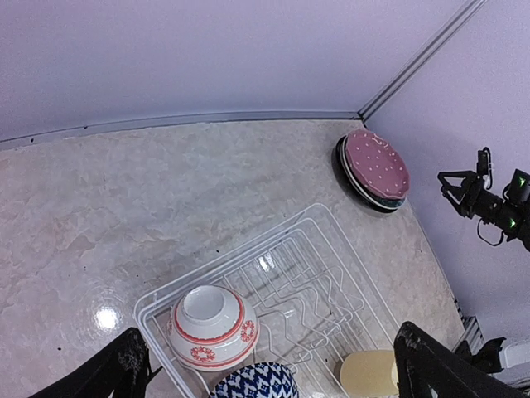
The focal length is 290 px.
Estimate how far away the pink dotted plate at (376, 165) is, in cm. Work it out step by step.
True size ~ 19.6 cm
Opposite edges: (349, 133), (404, 197)
Size in the image = sqrt((404 - 349)**2 + (197 - 133)**2) = 84 px
Distance from the camera = focal length * true size / size in the image = 290 * 19.6 / 84 = 67.7 cm
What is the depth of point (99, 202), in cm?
39.4
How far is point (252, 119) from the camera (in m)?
0.642
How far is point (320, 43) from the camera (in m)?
0.532
